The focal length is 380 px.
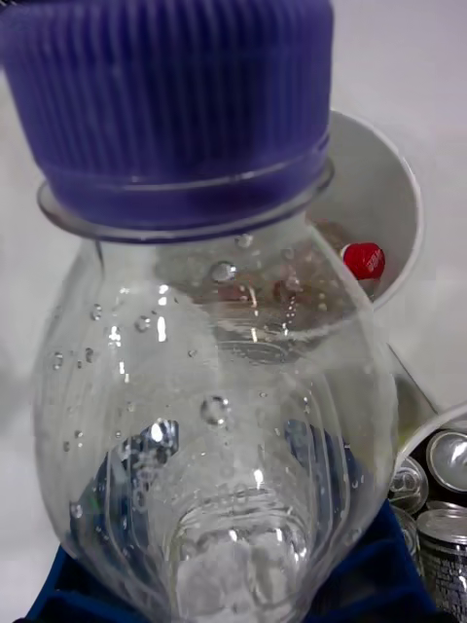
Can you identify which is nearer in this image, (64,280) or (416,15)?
(64,280)

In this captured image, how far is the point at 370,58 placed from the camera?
2.008ft

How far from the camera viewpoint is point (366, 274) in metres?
0.318

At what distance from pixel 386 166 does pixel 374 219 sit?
4.7cm

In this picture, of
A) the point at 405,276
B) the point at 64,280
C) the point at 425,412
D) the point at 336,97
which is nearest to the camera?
the point at 405,276

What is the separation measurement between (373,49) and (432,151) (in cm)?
21.6

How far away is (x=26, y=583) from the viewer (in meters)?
0.411

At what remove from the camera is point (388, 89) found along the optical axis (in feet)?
1.939

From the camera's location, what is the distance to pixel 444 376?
1.500ft

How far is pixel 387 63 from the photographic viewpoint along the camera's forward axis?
0.608m

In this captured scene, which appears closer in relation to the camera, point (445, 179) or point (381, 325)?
point (381, 325)

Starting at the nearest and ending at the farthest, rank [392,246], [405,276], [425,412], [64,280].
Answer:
[405,276], [392,246], [425,412], [64,280]

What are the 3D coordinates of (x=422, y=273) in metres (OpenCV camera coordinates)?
(0.252, -0.054, 0.497)

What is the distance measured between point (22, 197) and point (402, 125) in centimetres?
58.0

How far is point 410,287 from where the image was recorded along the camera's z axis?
0.492 metres

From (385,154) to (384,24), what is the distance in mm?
499

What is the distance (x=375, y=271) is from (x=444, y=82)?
1.571ft

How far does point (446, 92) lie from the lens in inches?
22.99

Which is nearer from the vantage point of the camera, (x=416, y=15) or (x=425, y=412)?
(x=425, y=412)

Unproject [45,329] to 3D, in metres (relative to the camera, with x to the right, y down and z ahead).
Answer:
(-0.243, 0.020, 0.503)

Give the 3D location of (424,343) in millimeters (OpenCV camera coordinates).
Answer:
(241, 35, 469)

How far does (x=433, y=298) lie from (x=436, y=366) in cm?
8.8

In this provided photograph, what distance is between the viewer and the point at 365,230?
360 millimetres
